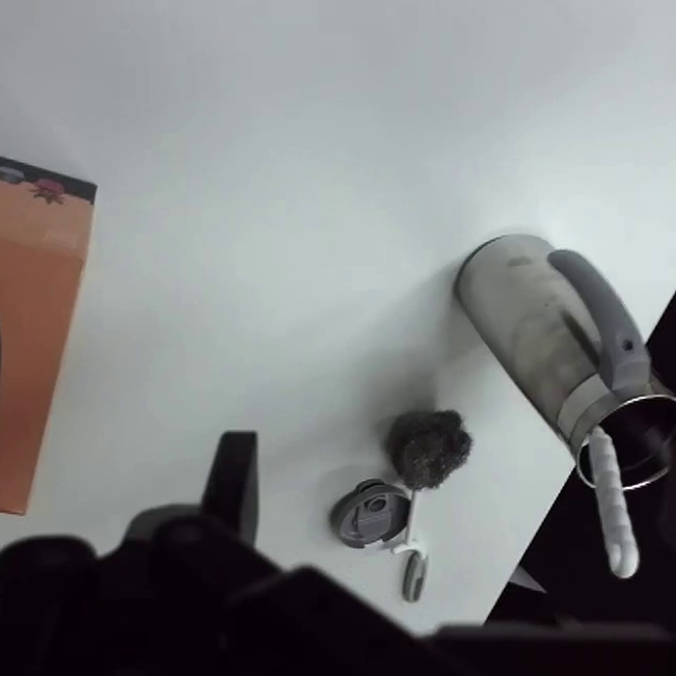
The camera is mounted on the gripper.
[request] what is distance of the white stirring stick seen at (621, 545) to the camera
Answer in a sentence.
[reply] Relative to the camera, the white stirring stick seen at (621, 545) sits at a depth of 42.1 cm.
